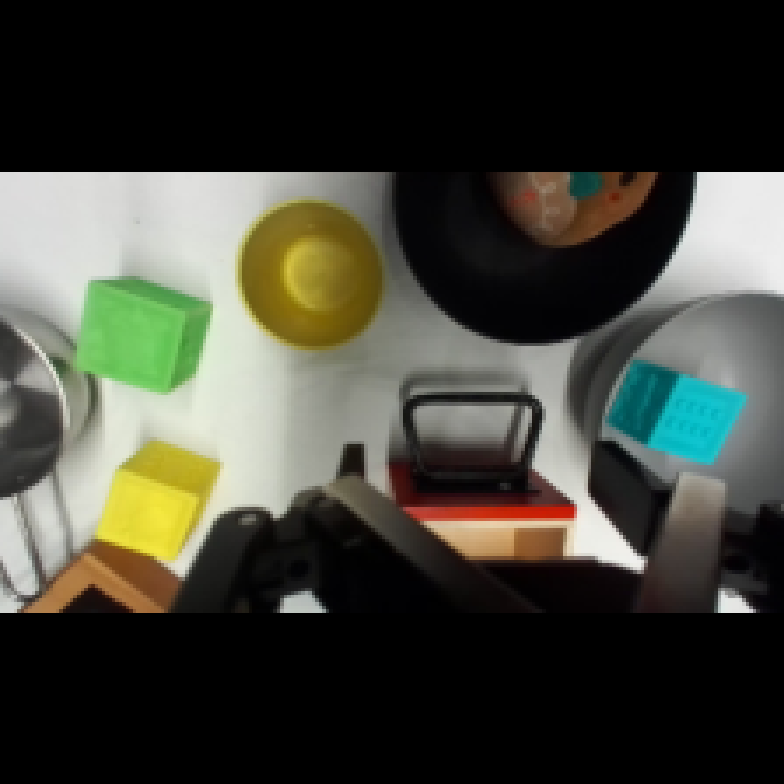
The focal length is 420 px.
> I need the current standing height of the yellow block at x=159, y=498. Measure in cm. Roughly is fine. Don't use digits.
Five centimetres.
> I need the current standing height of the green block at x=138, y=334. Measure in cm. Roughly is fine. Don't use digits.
Five centimetres.
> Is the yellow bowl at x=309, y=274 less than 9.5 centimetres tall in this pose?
Yes.
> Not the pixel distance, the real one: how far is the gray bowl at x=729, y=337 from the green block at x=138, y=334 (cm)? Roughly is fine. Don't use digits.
Forty-three centimetres.
